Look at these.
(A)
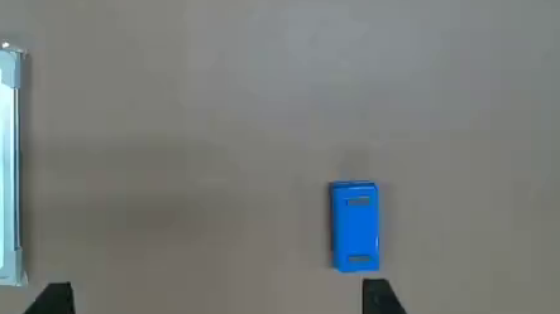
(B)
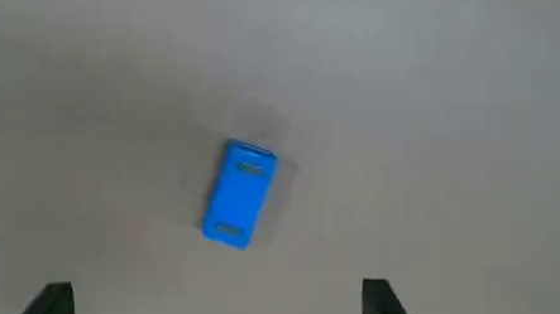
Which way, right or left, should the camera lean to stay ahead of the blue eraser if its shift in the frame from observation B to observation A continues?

right

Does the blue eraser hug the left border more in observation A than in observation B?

no

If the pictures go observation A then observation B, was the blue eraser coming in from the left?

no

